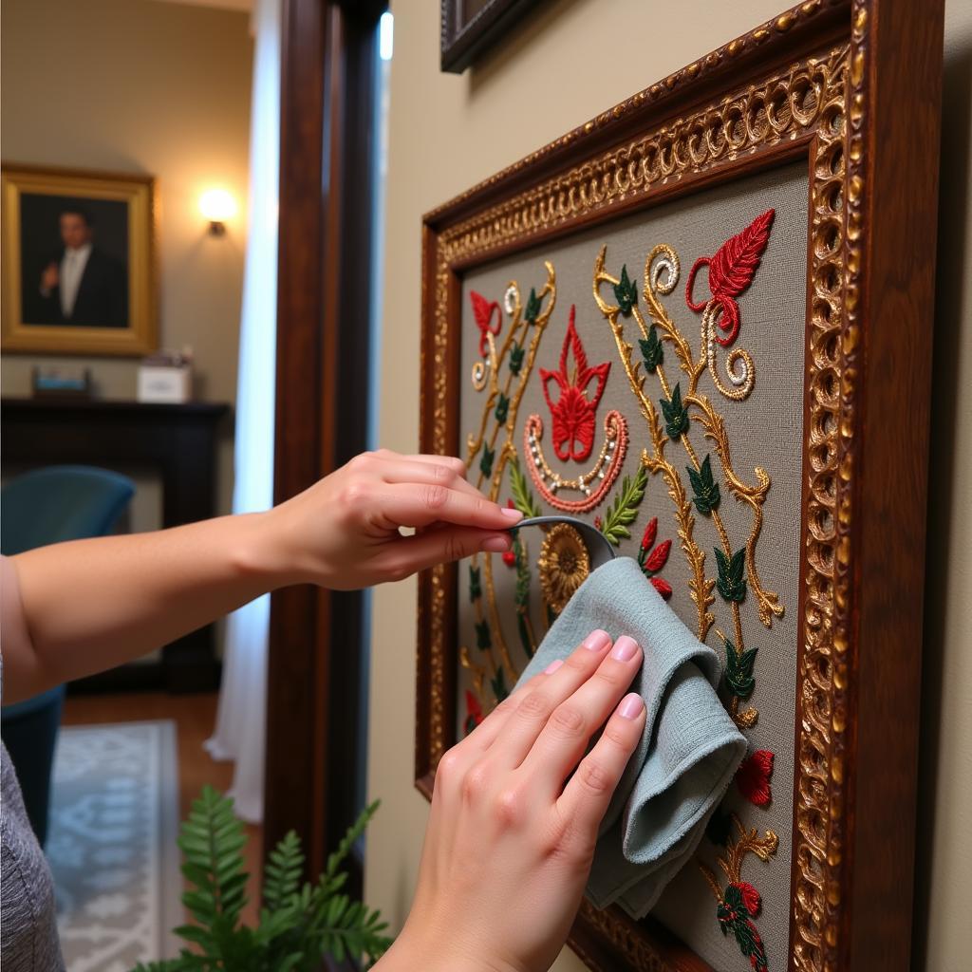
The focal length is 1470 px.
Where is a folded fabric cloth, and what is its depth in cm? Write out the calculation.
Location: (665, 743)
Endpoints: (628, 557), (651, 906)
Size in pixels = sqrt((651 - 628)^2 + (906 - 557)^2) = 350 px
True size: about 22.0 cm
Depth = focal length * true size / size in pixels = 1470 * 22.0 / 350 = 92.4 cm
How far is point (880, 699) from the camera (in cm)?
81.0
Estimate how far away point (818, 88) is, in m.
0.829
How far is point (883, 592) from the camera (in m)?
0.806
